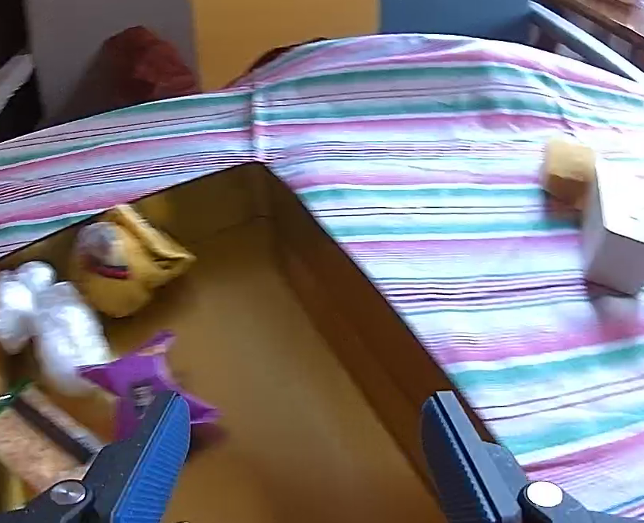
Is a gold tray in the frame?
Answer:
yes
